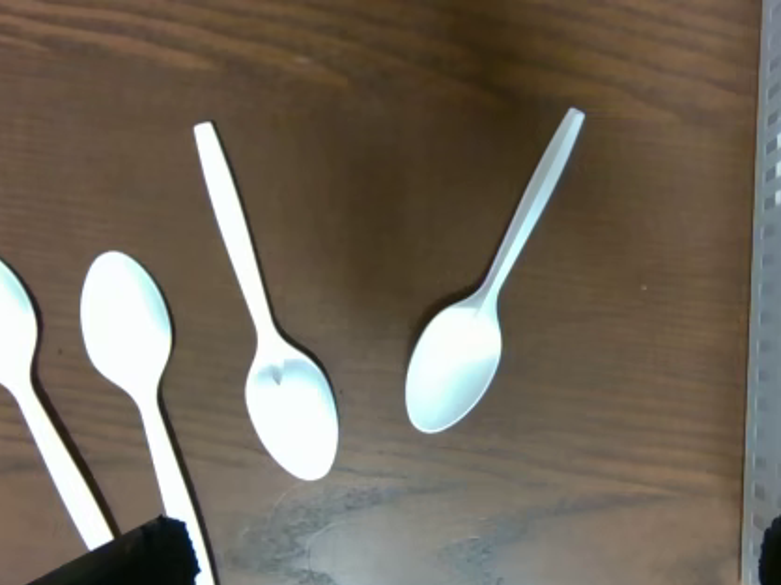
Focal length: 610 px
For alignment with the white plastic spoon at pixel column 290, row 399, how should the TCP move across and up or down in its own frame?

8.2 centimetres to the left and 7.4 centimetres down

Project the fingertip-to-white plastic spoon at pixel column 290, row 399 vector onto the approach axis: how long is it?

approx. 16.4 centimetres

